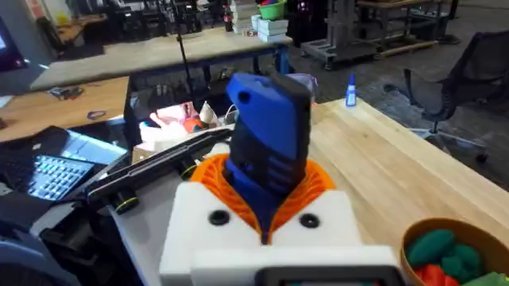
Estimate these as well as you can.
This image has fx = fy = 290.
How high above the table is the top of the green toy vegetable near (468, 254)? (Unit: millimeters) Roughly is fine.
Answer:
74 millimetres
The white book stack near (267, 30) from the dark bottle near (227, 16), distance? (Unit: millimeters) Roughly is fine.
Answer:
533 millimetres
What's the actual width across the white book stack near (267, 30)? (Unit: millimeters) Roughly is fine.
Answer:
135 millimetres
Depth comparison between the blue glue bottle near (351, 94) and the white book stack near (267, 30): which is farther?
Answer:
The white book stack
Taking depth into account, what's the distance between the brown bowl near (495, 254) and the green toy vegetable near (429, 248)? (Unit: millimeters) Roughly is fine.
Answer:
83 millimetres
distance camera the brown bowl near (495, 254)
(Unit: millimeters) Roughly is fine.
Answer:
401 millimetres
